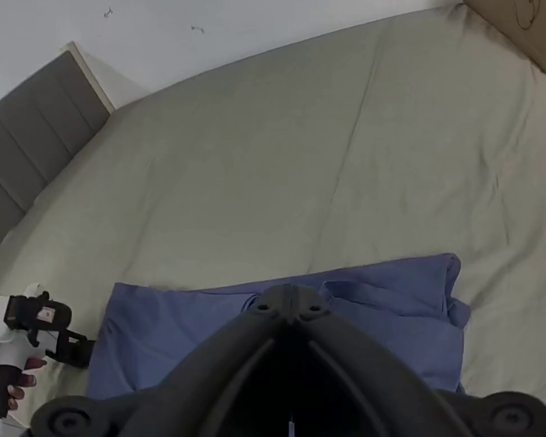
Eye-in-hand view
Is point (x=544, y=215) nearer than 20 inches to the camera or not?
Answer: Yes.
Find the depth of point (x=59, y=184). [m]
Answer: Approximately 0.921 metres.
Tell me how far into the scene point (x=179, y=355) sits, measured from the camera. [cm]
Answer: Approximately 33.9 centimetres.
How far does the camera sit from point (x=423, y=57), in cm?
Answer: Approximately 58.5 centimetres.
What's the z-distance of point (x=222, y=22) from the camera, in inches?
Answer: Approximately 38.1 inches.
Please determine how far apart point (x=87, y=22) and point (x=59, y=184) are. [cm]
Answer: Approximately 69.7 centimetres.
